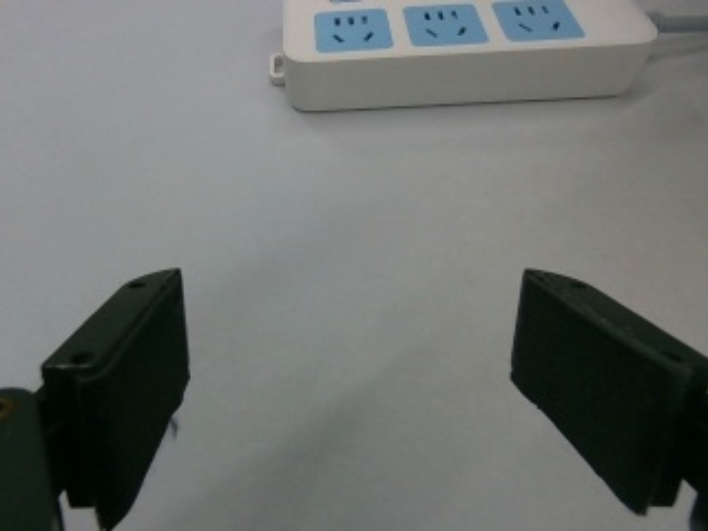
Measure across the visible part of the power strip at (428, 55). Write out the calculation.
True size ≈ 16.2 cm
Edges: (277, 55), (647, 55)
Size in pixels = 647 - 277 = 370 px
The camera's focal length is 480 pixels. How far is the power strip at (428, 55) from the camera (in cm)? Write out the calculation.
Depth = focal length · true size / size in pixels = 480 · 16.2 / 370 = 21.0 cm
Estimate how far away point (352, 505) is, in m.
0.133
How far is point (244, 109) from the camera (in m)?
0.236
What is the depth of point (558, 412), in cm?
8.5
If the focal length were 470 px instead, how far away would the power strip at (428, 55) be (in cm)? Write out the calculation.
Depth = focal length · true size / size in pixels = 470 · 16.2 / 370 = 20.6 cm
